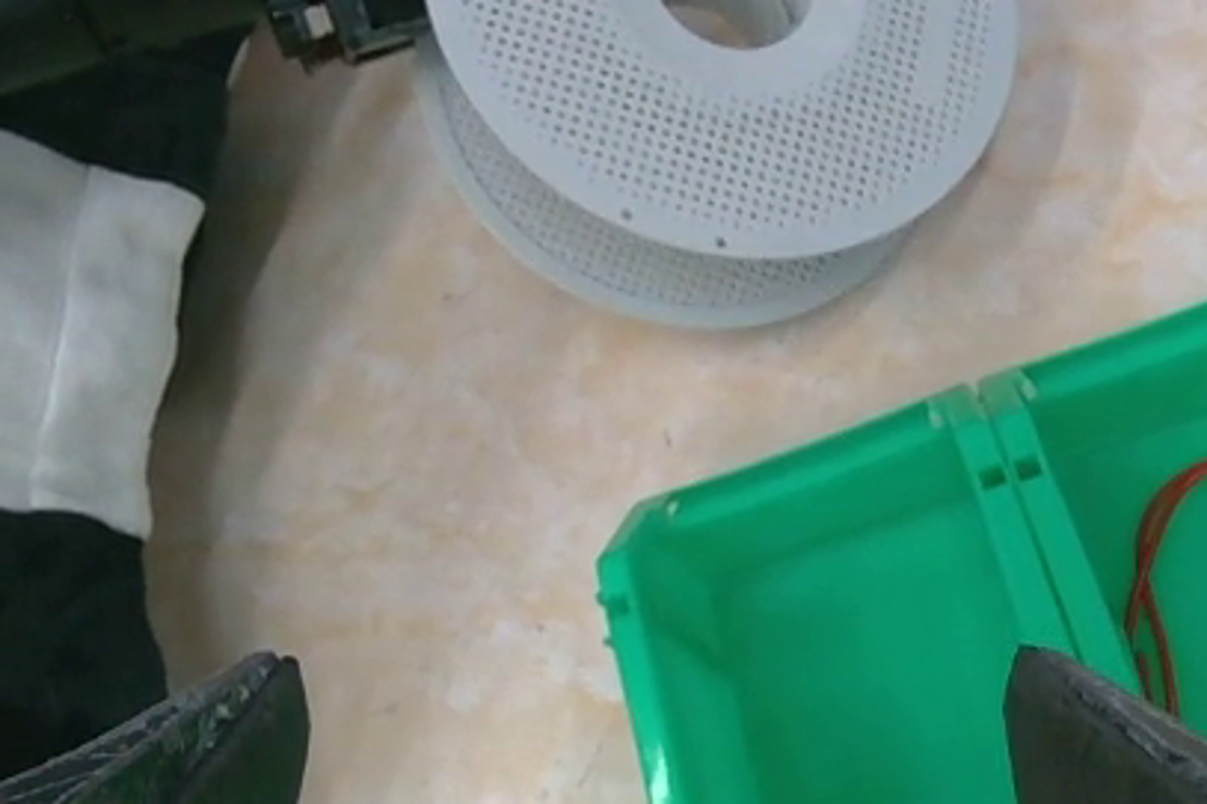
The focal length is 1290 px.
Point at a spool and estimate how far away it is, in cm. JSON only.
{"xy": [719, 57], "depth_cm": 41.2}
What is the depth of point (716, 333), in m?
0.496
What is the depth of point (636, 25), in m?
0.406
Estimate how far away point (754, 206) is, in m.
0.409
